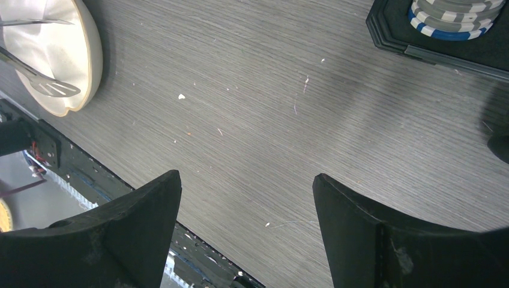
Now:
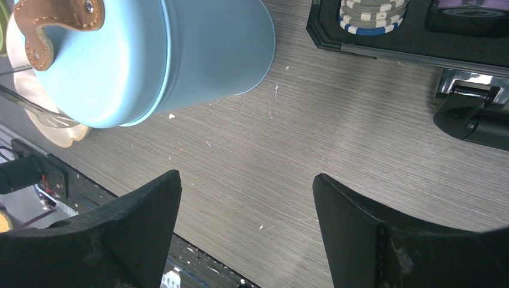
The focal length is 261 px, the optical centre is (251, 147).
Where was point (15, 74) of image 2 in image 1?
[5, 27]
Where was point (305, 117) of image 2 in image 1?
[334, 118]
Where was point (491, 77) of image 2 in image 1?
out of view
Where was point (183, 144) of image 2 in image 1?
[191, 129]
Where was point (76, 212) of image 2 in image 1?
[68, 185]
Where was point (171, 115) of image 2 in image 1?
[181, 95]
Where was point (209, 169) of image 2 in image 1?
[218, 158]
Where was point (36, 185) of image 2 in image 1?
[25, 151]
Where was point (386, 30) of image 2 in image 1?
[470, 37]
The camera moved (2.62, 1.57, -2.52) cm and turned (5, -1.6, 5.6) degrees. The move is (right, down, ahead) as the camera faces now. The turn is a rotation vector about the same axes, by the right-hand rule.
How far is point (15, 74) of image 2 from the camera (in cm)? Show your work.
Same point in image 1: (5, 27)
Lens distortion: small
Corrected for the turn = (5, 27) rotated by (-5, 1.6, -5.6) degrees = (17, 79)
Disparity in y = 79 − 74 = 5 px, too small to triangulate
Depth by eye ≈ 43.5 cm
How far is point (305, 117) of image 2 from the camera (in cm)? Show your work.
Same point in image 1: (334, 118)
Lens distortion: small
Corrected for the turn = (334, 118) rotated by (-5, 1.6, -5.6) degrees = (339, 132)
Disparity in x = 339 − 305 = 34 px
Pixels from centre = 339 − 251 = 88 px
Depth = (focal length × move right − pixels from centre × move ahead) / disparity = (261 × 2.62 − 88 × (-2.52)) / 34 = (683.82 − (-221.76)) / 34 = 905.58 / 34 = 26.6 cm
